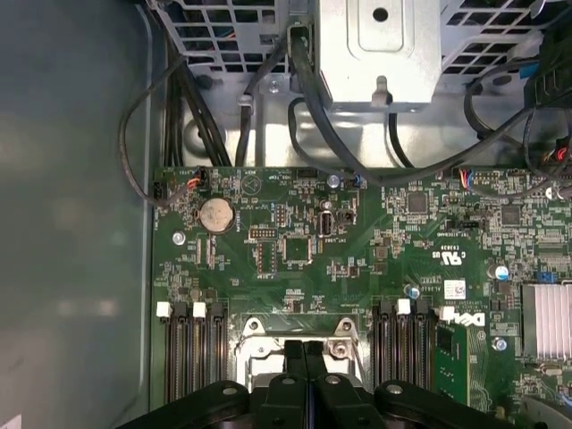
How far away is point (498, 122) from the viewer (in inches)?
9.24

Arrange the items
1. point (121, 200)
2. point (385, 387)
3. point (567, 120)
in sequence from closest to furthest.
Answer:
1. point (385, 387)
2. point (121, 200)
3. point (567, 120)

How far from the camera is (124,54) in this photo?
182 millimetres

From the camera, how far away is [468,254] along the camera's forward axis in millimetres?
216

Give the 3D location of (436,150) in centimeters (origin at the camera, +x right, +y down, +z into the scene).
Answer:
(10.1, -4.5, 23.3)

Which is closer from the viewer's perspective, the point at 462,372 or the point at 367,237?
the point at 462,372

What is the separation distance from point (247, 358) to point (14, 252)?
0.138 metres

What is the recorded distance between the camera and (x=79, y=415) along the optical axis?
14.4 cm

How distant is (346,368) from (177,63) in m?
0.205

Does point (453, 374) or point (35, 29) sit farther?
point (453, 374)

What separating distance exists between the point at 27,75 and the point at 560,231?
0.279 m

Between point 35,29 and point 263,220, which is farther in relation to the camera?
point 263,220

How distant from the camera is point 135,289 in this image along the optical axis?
0.654ft

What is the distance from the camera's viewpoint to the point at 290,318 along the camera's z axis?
21.4 centimetres

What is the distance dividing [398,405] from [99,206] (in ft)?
0.469

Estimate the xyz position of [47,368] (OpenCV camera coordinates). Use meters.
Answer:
(-0.084, 0.054, 0.125)

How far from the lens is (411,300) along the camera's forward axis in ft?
0.674

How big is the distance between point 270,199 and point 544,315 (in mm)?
174

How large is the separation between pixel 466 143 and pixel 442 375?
146mm

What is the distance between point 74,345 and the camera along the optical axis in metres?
0.141

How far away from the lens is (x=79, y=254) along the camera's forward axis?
0.144m

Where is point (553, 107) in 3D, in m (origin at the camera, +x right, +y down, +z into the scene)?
(0.134, -0.055, 0.174)

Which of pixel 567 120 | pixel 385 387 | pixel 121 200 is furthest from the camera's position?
pixel 567 120
